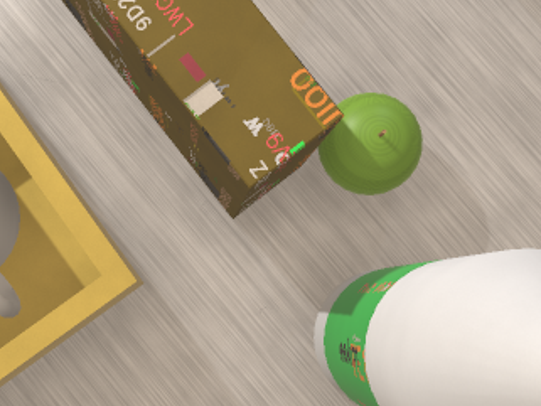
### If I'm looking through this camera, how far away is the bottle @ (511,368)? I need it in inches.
10.6

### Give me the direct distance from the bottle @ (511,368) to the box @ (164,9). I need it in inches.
8.9

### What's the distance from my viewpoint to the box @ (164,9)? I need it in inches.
15.4

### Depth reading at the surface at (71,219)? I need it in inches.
17.9

